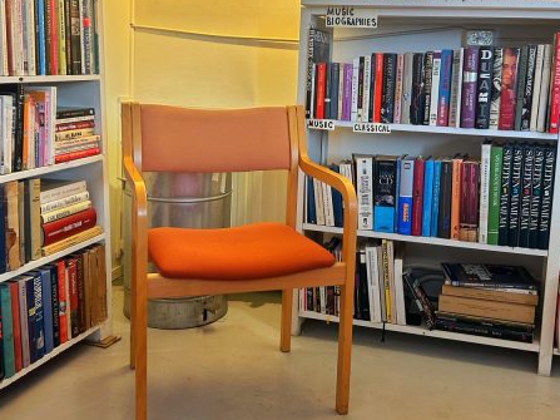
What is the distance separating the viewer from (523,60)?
2115 millimetres

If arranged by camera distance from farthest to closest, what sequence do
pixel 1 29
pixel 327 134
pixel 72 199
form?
pixel 327 134
pixel 72 199
pixel 1 29

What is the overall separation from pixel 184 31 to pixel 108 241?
1.00 m

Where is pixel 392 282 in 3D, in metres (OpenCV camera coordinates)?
(0.39, 0.25, 2.36)

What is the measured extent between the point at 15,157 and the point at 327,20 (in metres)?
1.08

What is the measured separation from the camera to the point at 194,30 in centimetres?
280

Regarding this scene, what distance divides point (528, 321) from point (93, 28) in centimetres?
170

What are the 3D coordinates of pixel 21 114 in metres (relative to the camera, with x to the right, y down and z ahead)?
(-0.71, -0.27, 1.89)

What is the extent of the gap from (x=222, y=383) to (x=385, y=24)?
1.42 meters

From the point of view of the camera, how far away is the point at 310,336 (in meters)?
2.48

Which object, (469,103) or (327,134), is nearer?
(469,103)

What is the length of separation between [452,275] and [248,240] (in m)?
0.79

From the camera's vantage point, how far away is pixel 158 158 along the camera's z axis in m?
2.02

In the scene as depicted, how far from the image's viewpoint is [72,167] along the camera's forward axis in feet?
6.99

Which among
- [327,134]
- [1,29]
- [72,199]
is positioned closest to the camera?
[1,29]

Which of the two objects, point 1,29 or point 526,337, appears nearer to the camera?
point 1,29

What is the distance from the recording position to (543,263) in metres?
2.42

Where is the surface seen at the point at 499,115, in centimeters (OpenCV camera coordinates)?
(71, -31, 217)

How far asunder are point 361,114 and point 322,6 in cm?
39

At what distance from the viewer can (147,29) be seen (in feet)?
9.40

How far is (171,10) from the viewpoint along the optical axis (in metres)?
2.82

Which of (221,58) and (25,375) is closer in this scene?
(25,375)

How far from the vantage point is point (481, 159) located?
2.21 metres
